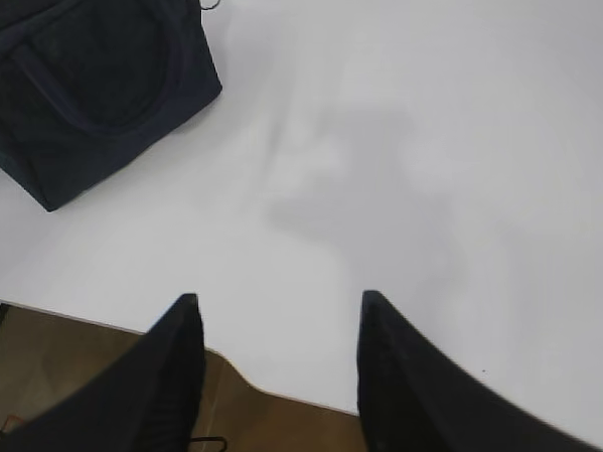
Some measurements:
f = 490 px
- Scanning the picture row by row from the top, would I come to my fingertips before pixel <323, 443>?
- Yes.
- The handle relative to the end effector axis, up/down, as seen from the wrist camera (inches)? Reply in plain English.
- A correction of 1.3 inches up.
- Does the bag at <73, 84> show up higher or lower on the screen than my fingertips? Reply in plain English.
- In the image, the bag at <73, 84> appears higher than the fingertips.
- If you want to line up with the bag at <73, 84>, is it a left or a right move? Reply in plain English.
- Hmm, left.
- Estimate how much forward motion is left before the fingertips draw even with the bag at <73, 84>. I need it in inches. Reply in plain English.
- About 11.7 inches.
